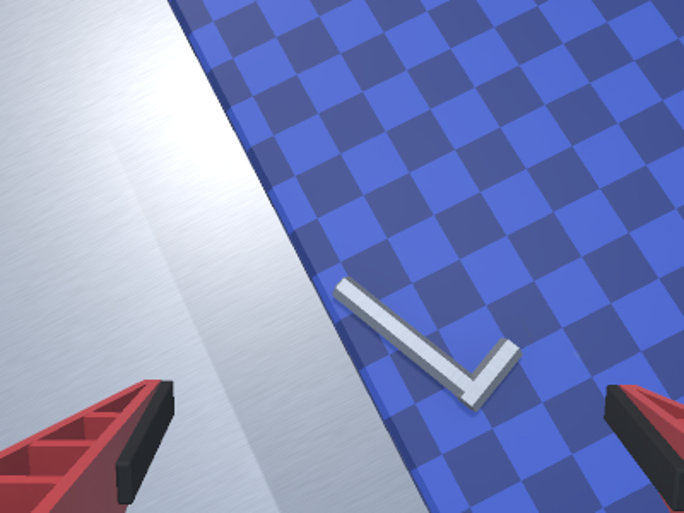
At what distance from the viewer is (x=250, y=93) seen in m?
0.281

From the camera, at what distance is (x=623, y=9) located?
0.919 feet

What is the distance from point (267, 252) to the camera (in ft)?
3.361

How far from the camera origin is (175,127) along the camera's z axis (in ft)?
3.555

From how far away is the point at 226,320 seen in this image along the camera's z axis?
1.003m

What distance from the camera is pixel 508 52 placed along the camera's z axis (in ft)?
0.914

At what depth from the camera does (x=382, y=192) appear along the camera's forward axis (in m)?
0.267

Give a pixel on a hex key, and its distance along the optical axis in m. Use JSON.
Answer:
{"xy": [430, 353], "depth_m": 0.244}
